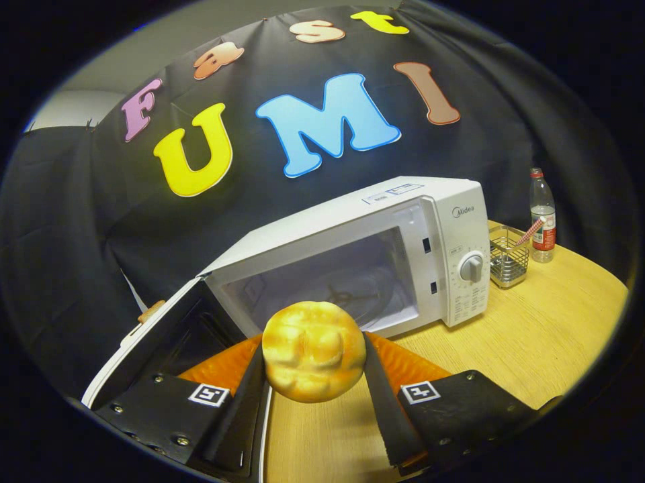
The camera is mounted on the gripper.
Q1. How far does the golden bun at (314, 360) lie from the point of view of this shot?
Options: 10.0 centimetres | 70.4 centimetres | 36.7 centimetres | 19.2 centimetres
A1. 10.0 centimetres

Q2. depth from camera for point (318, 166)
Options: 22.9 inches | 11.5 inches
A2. 22.9 inches

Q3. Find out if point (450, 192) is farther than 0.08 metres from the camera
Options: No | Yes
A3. Yes

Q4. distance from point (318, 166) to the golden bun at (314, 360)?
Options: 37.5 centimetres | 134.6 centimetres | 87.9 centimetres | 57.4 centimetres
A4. 57.4 centimetres

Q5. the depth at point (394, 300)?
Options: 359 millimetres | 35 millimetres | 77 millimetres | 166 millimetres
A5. 359 millimetres

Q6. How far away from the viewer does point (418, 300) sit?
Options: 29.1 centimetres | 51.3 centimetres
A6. 29.1 centimetres

